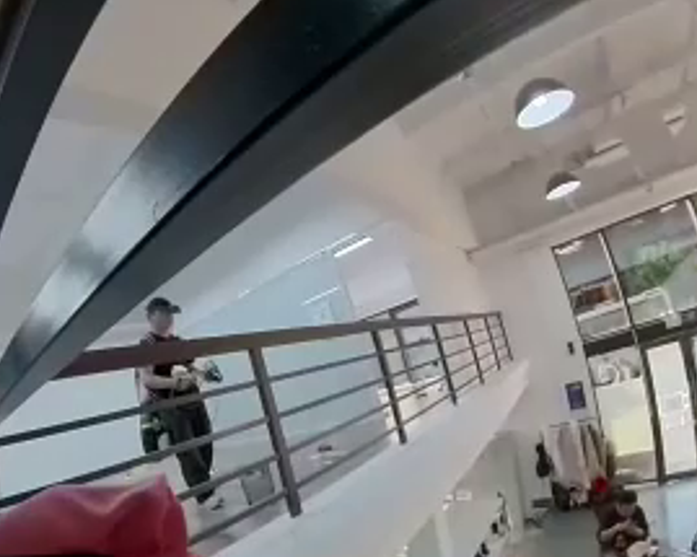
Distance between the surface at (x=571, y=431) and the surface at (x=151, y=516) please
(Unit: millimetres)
7252 millimetres

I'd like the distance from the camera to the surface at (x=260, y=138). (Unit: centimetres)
9.8 centimetres

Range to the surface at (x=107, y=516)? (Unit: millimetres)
150 millimetres

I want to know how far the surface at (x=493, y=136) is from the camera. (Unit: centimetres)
547.2 centimetres

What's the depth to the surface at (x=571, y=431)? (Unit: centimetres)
599.6 centimetres

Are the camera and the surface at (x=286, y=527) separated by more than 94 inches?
Nope

